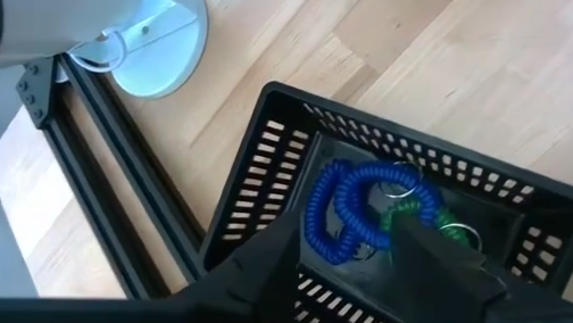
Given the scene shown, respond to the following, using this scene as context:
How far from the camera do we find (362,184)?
206mm

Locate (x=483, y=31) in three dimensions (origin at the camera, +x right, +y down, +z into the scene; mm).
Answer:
(109, -72, 196)

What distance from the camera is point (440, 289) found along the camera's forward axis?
0.236ft

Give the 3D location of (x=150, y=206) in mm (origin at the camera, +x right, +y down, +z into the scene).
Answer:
(-99, 33, 275)

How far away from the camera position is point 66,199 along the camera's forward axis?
349mm

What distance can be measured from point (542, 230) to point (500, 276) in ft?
0.38

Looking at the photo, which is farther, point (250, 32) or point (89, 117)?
point (89, 117)

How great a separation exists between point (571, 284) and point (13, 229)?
0.47 m

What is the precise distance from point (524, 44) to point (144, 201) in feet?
0.87

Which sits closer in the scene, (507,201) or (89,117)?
(507,201)

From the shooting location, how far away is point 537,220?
16.1 cm

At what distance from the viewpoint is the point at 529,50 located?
0.18 meters

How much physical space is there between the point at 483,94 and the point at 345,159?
0.09m

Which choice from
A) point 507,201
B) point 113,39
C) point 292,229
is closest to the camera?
point 292,229

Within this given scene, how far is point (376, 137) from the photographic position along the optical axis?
181 millimetres

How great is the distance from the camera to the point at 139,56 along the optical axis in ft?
1.02

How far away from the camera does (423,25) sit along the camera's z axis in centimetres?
21.2

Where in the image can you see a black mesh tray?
[558, 201]
